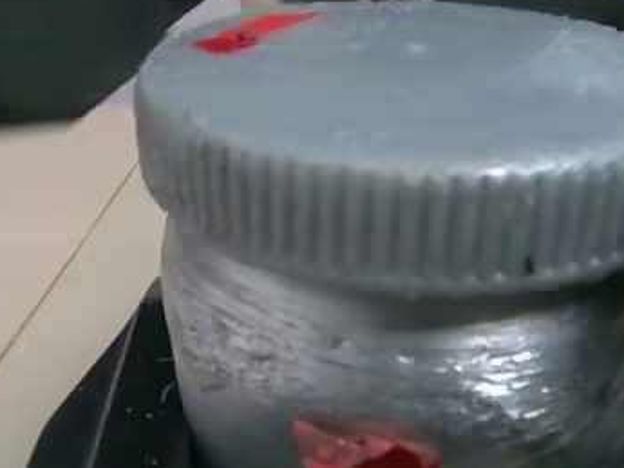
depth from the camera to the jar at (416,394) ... 2.1 in.
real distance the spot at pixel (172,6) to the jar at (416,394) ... 2.3 in.
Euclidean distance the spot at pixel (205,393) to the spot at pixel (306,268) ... 0.7 in.
